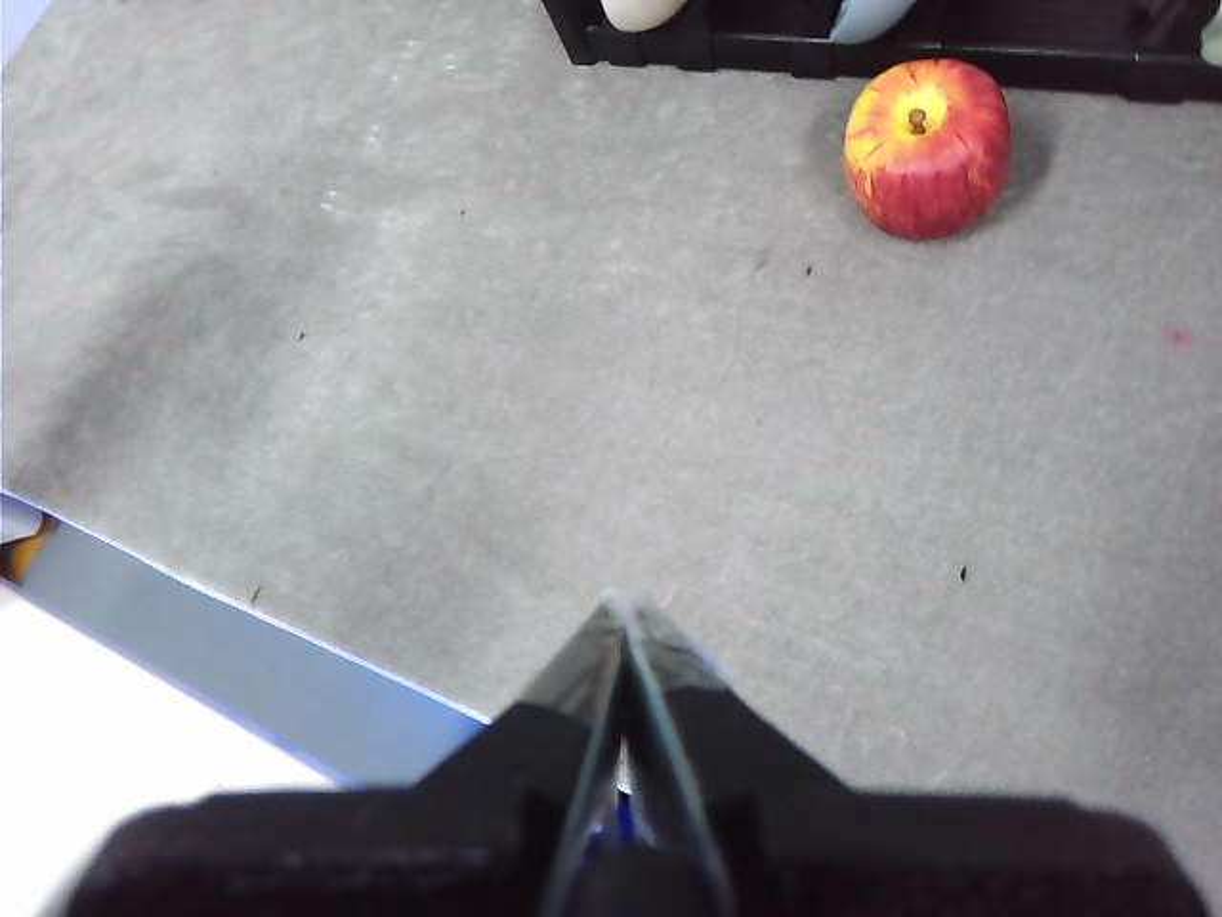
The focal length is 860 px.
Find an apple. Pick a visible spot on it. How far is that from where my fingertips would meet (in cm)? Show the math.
Where the fingertips would meet: at (625, 621), depth ≈ 13.4 cm
Apple: at (927, 134), depth ≈ 36.0 cm
Ahead = object depth − fingertip depth = 36.0 − 13.4 = 22.6 cm
Right of the fingertips ≈ 12.5 cm
Down from the fingertips ≈ -16.0 cm
Total distance = √(ahead² + right² + down²) = √(22.6² + 12.5² + (-16.0)²) = 30.4 cm
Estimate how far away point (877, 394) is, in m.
0.388
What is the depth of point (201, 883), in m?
0.053
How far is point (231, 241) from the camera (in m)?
0.574
